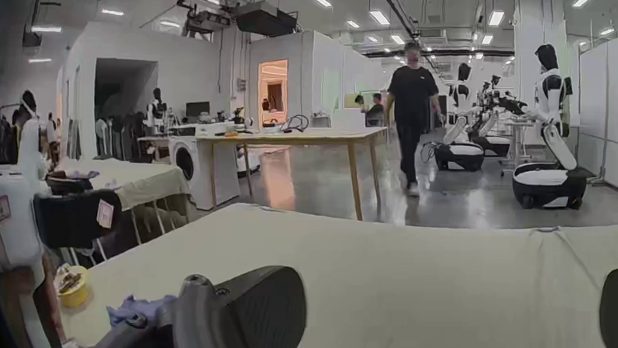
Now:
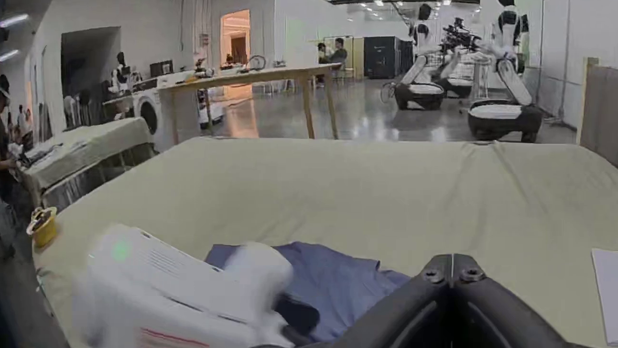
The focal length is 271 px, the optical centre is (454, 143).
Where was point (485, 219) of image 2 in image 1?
[573, 328]
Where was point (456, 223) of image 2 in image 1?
[547, 336]
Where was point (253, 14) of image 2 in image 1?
[291, 64]
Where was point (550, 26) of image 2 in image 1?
[587, 81]
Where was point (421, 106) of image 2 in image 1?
[461, 167]
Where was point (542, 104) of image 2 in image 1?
[583, 162]
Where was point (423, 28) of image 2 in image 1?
[463, 89]
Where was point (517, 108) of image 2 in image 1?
[563, 173]
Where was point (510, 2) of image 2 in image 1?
[553, 65]
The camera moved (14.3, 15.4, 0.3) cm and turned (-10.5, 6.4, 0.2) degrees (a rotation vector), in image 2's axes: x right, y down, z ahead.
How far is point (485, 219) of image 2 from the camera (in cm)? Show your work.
In image 1: (573, 328)
Lens distortion: too large to triangulate
Depth by eye ≈ 57.5 cm
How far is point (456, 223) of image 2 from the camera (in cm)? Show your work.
In image 1: (547, 336)
Lens distortion: too large to triangulate
Depth by eye ≈ 55.7 cm
